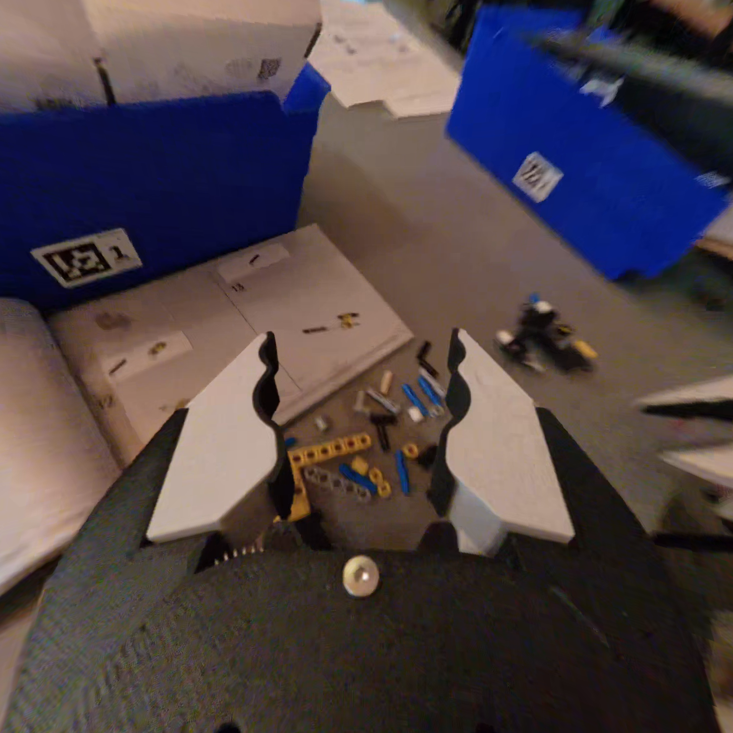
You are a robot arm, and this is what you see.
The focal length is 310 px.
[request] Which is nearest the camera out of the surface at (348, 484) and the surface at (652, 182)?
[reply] surface at (348, 484)
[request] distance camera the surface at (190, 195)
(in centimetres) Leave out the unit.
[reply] 17
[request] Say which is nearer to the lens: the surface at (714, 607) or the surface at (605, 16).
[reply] surface at (714, 607)
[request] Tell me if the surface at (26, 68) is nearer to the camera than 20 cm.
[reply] yes
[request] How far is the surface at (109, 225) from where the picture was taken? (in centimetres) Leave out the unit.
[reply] 16
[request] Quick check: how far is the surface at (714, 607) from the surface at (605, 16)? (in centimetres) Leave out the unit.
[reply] 405
